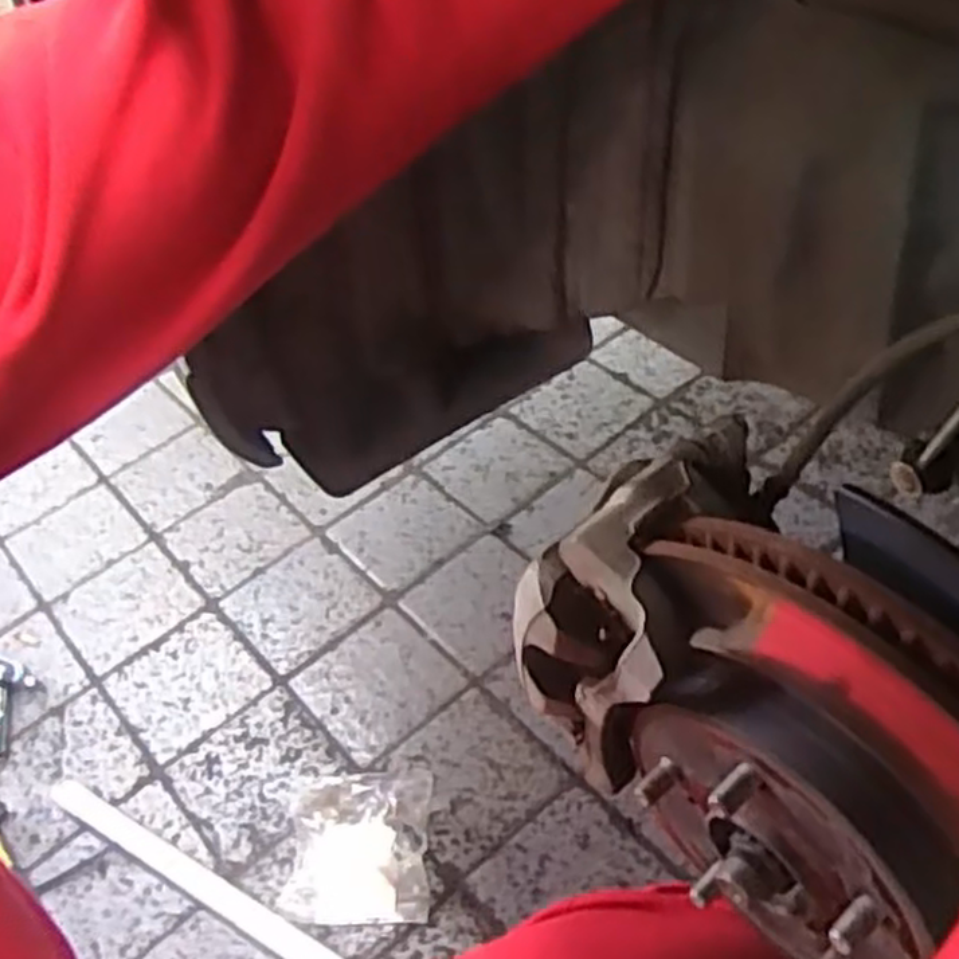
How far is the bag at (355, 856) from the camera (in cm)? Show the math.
Opposite edges: (354, 774), (354, 925)
Real size ≈ 14.3 cm
Apparent size = 925 − 774 = 151 px
Focal length ≈ 980 px
Depth = focal length × real size ÷ apparent size = 980 × 14.3 ÷ 151 = 92.8 cm
